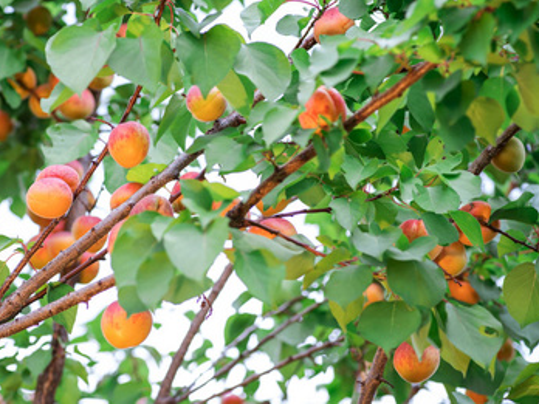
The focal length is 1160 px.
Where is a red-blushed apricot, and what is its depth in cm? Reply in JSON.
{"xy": [124, 327], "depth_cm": 110.4}
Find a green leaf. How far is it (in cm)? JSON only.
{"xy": [208, 56], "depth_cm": 101.8}
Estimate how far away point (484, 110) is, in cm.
97.8
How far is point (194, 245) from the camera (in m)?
0.883
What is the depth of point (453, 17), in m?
0.906
